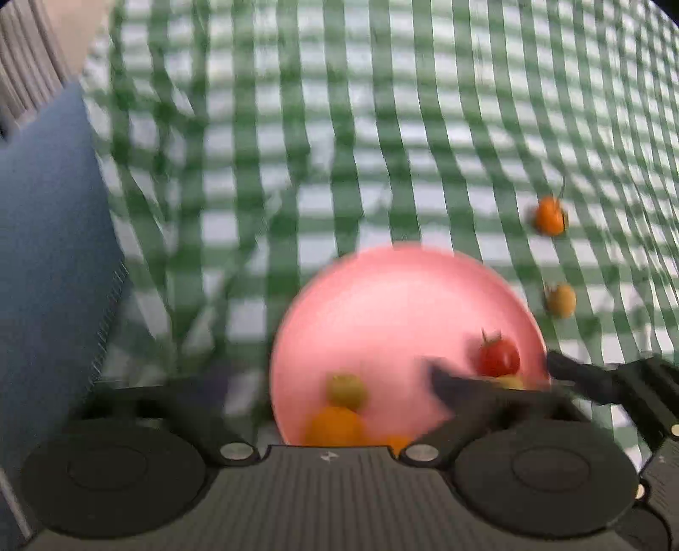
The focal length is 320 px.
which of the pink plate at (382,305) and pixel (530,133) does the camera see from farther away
pixel (530,133)
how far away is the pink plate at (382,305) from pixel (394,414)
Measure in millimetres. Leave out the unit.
80
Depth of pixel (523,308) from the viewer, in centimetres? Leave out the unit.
20.8
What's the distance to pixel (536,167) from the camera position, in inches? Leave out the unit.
12.5
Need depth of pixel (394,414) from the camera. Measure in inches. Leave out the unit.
7.7
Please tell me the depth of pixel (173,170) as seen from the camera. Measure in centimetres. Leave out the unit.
28.7
